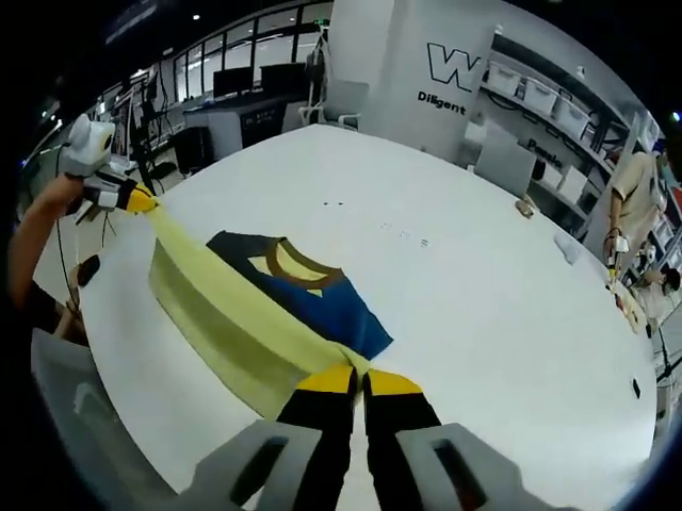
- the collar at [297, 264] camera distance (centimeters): 35.7
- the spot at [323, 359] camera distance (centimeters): 12.6
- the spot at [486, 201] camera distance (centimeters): 62.8
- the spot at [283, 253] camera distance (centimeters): 36.7
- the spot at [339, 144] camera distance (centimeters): 76.2
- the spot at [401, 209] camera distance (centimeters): 50.8
